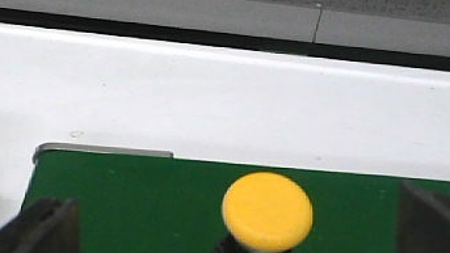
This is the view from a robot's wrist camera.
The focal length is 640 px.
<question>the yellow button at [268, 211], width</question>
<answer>3.7 cm, roughly.</answer>
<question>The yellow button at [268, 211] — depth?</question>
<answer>26.7 cm.</answer>
